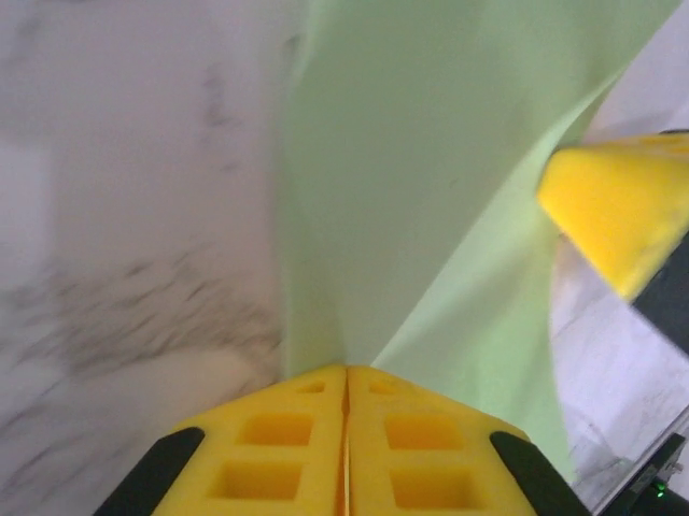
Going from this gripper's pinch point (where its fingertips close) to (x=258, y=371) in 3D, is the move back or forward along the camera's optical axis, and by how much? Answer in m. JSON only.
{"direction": "back", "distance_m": 0.017}

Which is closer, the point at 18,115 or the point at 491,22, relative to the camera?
the point at 18,115

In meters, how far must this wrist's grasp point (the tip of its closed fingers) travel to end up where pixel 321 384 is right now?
0.016

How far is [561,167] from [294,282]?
0.267 feet

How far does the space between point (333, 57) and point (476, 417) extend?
6.2 centimetres

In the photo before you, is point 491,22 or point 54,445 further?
point 491,22

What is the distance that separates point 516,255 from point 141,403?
0.102 metres

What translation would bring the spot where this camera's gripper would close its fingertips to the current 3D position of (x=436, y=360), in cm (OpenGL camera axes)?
(2.4, 0.1, -1.9)

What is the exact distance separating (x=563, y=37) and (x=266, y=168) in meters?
0.085

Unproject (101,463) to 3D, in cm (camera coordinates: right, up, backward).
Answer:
(-3.8, -3.3, -6.5)

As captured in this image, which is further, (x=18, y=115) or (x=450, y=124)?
(x=450, y=124)

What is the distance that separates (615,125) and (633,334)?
141 millimetres

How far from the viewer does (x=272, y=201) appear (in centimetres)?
6.9

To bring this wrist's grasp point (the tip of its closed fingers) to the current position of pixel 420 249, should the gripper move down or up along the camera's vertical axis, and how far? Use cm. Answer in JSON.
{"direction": "up", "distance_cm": 3.1}

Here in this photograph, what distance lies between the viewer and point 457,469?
5.7 cm

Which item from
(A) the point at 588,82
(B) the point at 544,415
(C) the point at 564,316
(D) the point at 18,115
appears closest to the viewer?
(D) the point at 18,115

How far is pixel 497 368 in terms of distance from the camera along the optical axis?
0.458ft

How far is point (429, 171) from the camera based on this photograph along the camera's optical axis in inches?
3.46

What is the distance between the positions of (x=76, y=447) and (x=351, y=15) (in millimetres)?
78

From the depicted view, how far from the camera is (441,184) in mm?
92

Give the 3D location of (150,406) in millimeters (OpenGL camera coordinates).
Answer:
(-31, -24, -67)

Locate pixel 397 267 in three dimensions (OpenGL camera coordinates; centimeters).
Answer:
(1.2, -0.2, -9.1)

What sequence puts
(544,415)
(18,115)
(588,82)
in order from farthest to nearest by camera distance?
(544,415) > (588,82) > (18,115)

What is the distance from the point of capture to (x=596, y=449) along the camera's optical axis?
0.256 m

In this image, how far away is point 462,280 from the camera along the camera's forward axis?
10.9cm

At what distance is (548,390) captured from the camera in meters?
0.173

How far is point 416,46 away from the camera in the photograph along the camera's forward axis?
0.076 meters
